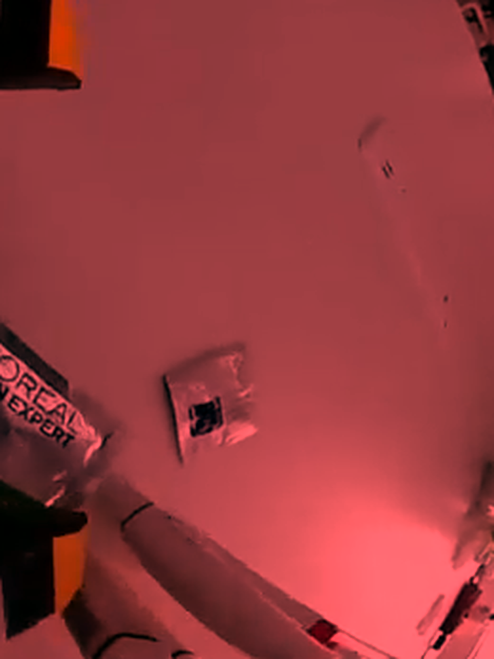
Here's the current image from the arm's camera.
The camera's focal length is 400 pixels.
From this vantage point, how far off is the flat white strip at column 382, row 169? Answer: Approximately 34.1 cm
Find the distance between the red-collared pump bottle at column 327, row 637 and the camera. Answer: Approximately 14.6 cm
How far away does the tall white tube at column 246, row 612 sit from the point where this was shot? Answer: Approximately 11.3 cm
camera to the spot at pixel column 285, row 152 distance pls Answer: Approximately 25.9 cm
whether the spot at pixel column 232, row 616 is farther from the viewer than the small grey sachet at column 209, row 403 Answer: Nope
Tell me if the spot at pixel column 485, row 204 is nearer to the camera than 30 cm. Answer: Nope
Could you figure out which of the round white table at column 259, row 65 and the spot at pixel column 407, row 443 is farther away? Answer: The spot at pixel column 407, row 443
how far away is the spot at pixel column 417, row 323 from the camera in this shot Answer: Approximately 41.4 cm
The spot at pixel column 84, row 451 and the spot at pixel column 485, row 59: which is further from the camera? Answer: The spot at pixel column 485, row 59
